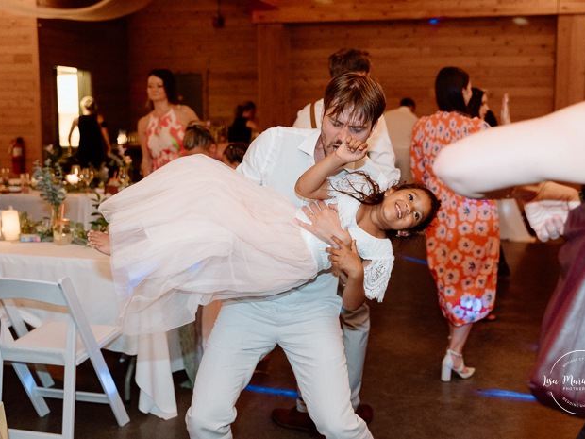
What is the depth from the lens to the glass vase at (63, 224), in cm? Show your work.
Edges: (59, 204), (64, 245)
Real size across the view ≈ 21.7 cm
Size in pixels = √((64 - 59)² + (245 - 204)²) = 41 px
Focal length ≈ 740 px
Distance from the camera = focal length × real size / size in pixels = 740 × 21.7 / 41 = 391.7 cm
